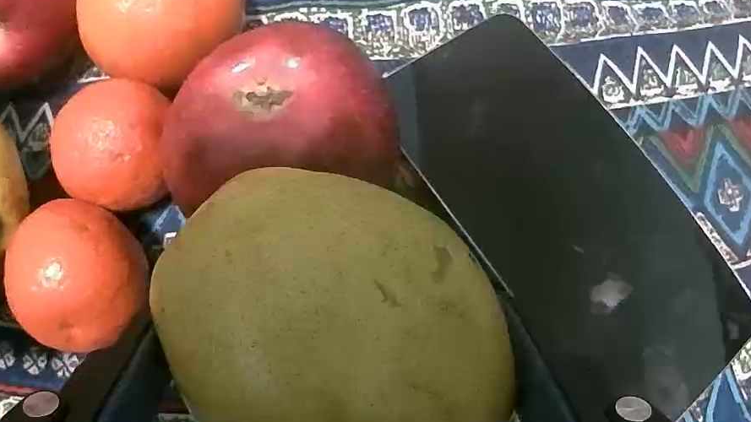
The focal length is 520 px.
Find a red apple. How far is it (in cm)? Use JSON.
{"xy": [287, 94], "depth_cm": 12.9}
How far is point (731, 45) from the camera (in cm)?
17.6
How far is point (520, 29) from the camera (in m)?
0.19
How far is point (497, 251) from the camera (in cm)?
15.8
